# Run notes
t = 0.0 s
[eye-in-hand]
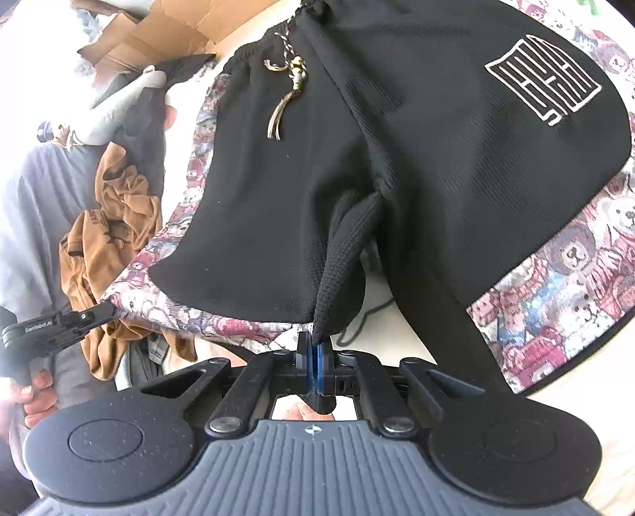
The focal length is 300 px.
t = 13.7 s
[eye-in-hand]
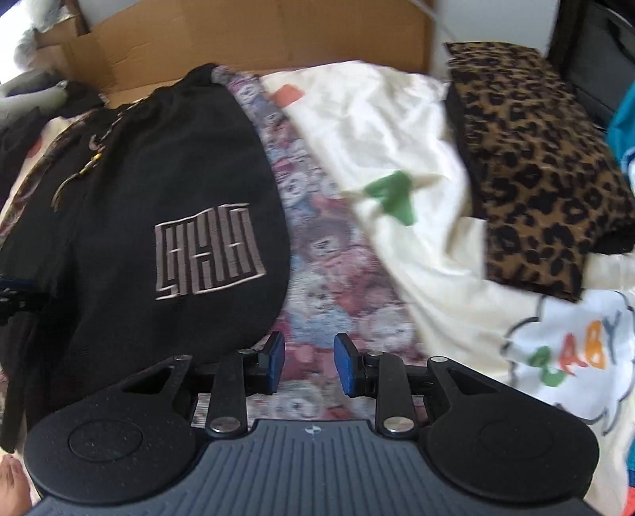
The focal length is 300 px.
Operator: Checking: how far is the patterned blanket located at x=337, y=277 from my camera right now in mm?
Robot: 204
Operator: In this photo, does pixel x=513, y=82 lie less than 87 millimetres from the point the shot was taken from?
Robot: no
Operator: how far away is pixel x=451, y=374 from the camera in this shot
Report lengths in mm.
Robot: 81
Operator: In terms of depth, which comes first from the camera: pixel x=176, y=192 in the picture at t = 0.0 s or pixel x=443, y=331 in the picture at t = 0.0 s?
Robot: pixel x=443, y=331 in the picture at t = 0.0 s
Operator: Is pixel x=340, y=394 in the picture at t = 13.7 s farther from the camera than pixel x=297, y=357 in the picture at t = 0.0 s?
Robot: yes
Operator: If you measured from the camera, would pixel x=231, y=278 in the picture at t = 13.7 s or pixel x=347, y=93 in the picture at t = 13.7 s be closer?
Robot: pixel x=231, y=278 in the picture at t = 13.7 s
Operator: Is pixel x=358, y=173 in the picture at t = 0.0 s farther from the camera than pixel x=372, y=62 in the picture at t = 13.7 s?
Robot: no
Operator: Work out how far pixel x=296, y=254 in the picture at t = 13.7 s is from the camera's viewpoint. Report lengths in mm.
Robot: 217
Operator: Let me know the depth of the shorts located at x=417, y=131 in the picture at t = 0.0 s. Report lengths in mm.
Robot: 214
